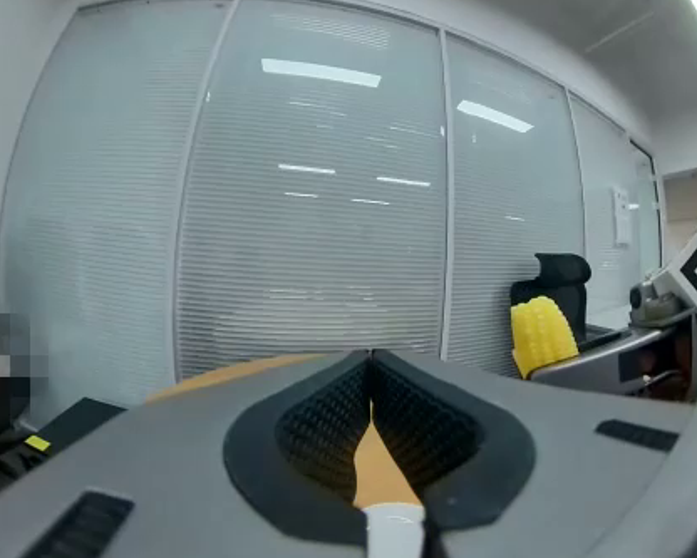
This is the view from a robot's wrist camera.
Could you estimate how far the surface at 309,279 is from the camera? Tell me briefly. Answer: The distance from the camera to the surface at 309,279 is 93.8 cm.
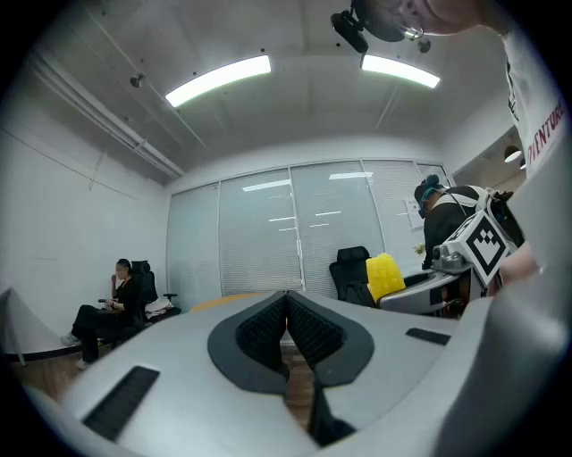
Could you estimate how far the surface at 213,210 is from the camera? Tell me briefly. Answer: The distance from the camera to the surface at 213,210 is 186.0 cm.
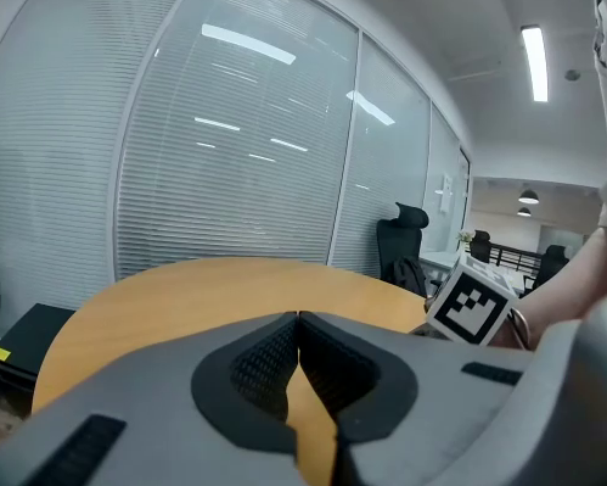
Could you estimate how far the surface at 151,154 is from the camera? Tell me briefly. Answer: The distance from the camera to the surface at 151,154 is 52.9 cm.
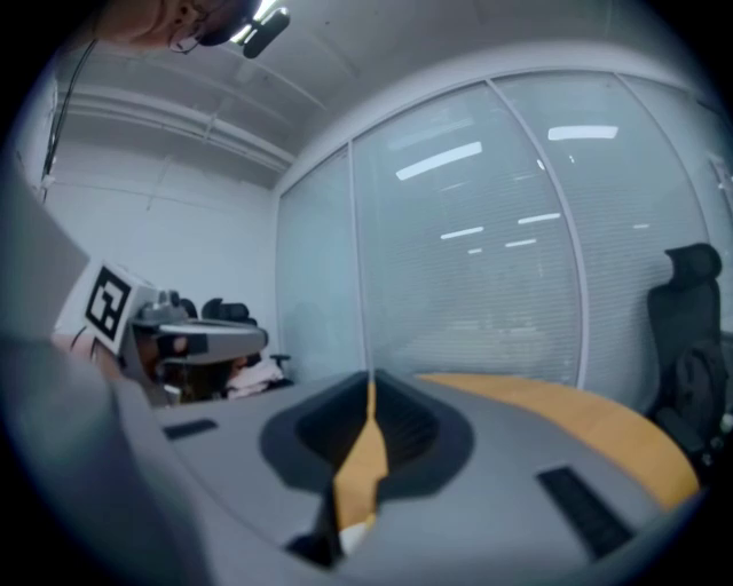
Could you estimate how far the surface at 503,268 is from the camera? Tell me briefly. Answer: The distance from the camera to the surface at 503,268 is 60.5 cm.
